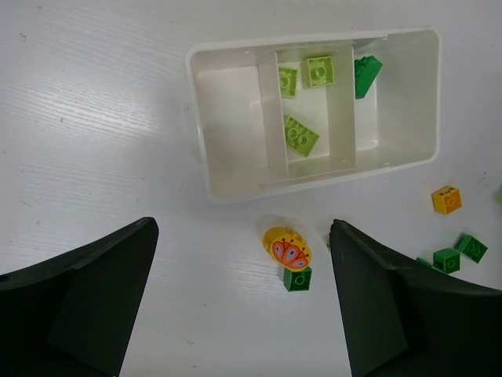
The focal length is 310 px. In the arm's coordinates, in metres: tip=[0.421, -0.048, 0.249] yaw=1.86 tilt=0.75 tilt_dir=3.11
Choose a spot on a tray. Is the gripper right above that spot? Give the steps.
Tray: at (235, 193)
Where the gripper would land: (192, 171)
Offset right in the image ≈ 0.035 m
Offset up in the image ≈ -0.013 m
Image right, in the arm's axes = (cos(yaw), sin(yaw)) = (cos(1.86), sin(1.86)) = (-0.285, 0.958)
Image up, in the arm's axes = (-sin(yaw), cos(yaw)) = (-0.958, -0.285)
Move = offset right * image right + offset up * image up = 0.035 * (-0.285, 0.958) + (-0.013) * (-0.958, -0.285) = (0.002, 0.037) m
Target = tip + move = (0.421, -0.048) + (0.002, 0.037) = (0.423, -0.011) m
Distance to move = sqrt(0.002^2 + 0.037^2) = 0.037 m
Lined up (within 0.02 m)? 0.037 >= 0.02, so no
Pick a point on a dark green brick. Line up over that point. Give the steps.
Dark green brick: at (365, 74)
Where the gripper would land: (192, 171)
Offset right in the image ≈ 0.204 m
Offset up in the image ≈ 0.117 m
Image right, in the arm's axes = (cos(yaw), sin(yaw)) = (cos(1.86), sin(1.86)) = (-0.285, 0.958)
Image up, in the arm's axes = (-sin(yaw), cos(yaw)) = (-0.958, -0.285)
Move = offset right * image right + offset up * image up = 0.204 * (-0.285, 0.958) + 0.117 * (-0.958, -0.285) = (-0.170, 0.162) m
Target = tip + move = (0.421, -0.048) + (-0.170, 0.162) = (0.251, 0.114) m
Distance to move = sqrt((-0.170)^2 + 0.162^2) = 0.235 m
Lined up before the move (within 0.02 m)? 0.235 >= 0.02, so no
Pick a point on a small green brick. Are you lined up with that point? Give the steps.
Small green brick: at (297, 279)
Where the gripper would land: (192, 171)
Offset right in the image ≈ 0.138 m
Offset up in the image ≈ -0.152 m
Image right, in the arm's axes = (cos(yaw), sin(yaw)) = (cos(1.86), sin(1.86)) = (-0.285, 0.958)
Image up, in the arm's axes = (-sin(yaw), cos(yaw)) = (-0.958, -0.285)
Move = offset right * image right + offset up * image up = 0.138 * (-0.285, 0.958) + (-0.152) * (-0.958, -0.285) = (0.106, 0.176) m
Target = tip + move = (0.421, -0.048) + (0.106, 0.176) = (0.527, 0.128) m
Distance to move = sqrt(0.106^2 + 0.176^2) = 0.205 m
Lined up (within 0.02 m)? 0.205 >= 0.02, so no
